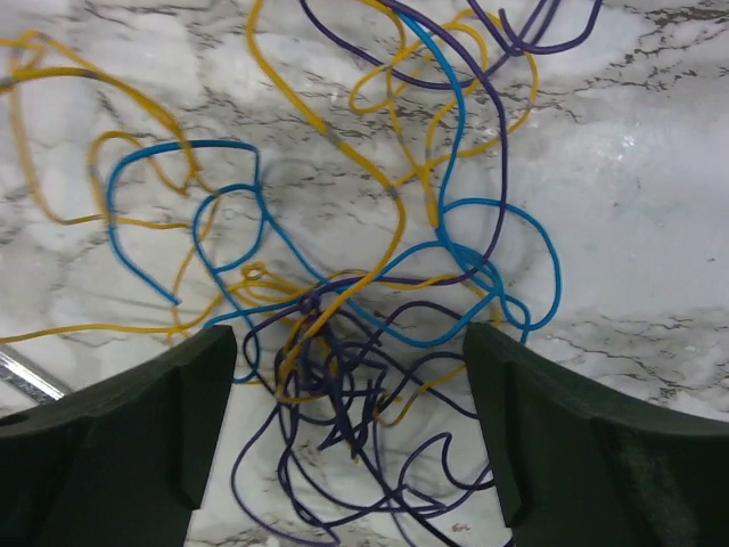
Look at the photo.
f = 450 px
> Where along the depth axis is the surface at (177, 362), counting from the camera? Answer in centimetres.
10.6
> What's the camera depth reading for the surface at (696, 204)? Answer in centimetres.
14.3
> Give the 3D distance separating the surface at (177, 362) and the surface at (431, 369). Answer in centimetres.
9.4
